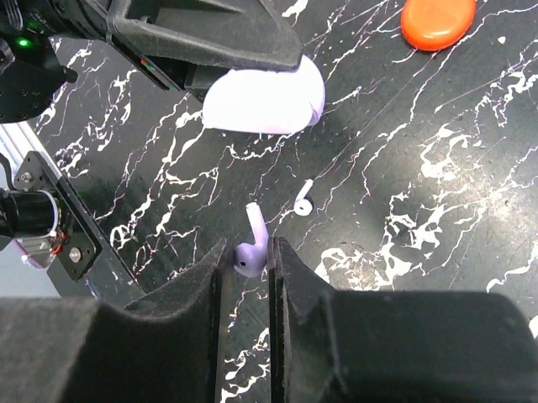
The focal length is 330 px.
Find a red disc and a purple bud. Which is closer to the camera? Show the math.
Red disc: pixel (437, 21), depth ≈ 23.9 cm
Purple bud: pixel (250, 256), depth ≈ 14.1 cm
Depths: 14.1 < 23.9
Answer: purple bud
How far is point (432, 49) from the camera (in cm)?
25.2
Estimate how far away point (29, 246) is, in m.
0.490
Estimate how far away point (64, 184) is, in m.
0.457
